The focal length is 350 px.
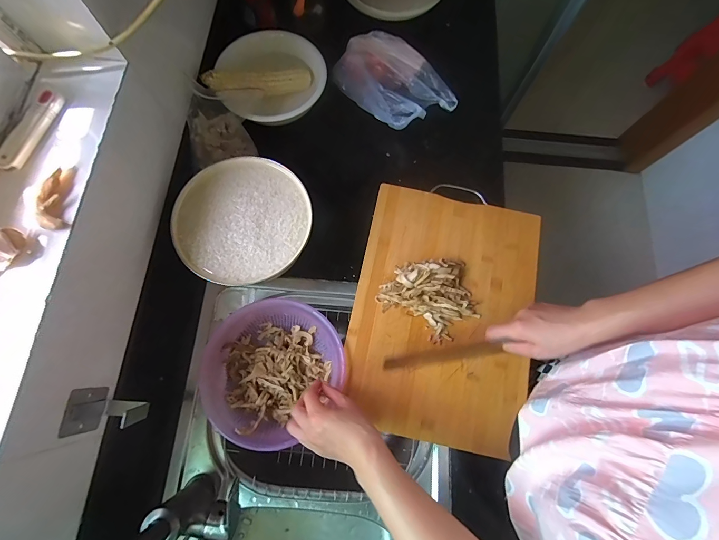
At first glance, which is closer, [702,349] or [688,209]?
[702,349]

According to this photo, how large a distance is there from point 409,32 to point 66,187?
2.476 ft

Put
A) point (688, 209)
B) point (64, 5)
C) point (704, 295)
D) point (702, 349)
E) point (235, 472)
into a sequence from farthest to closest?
point (688, 209), point (235, 472), point (64, 5), point (704, 295), point (702, 349)

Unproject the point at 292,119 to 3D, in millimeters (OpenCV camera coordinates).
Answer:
(-120, -269, 621)

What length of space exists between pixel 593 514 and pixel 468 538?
0.467ft

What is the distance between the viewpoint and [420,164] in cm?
66.0

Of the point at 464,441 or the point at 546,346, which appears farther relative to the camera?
the point at 464,441

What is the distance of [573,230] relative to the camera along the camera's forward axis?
1.274 metres

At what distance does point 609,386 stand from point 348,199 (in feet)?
1.553

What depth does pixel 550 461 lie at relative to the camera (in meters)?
0.355

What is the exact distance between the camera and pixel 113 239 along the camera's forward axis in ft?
1.565

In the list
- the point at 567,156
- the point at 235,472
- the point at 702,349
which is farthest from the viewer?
the point at 567,156

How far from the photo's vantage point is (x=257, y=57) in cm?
60.4

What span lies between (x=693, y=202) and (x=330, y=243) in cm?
124.4

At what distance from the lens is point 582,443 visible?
309 mm

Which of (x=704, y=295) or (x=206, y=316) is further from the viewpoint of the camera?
(x=206, y=316)

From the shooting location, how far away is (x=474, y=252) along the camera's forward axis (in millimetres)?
585

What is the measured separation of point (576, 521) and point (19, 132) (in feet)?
2.142

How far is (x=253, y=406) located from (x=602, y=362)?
464 millimetres

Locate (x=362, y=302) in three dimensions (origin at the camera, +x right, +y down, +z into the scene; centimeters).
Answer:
(0.6, 5.2, 56.1)

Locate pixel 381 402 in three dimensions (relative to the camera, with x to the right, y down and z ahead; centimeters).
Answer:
(3.2, 19.4, 51.1)

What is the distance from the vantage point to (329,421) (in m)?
0.413

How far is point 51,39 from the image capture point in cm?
40.6
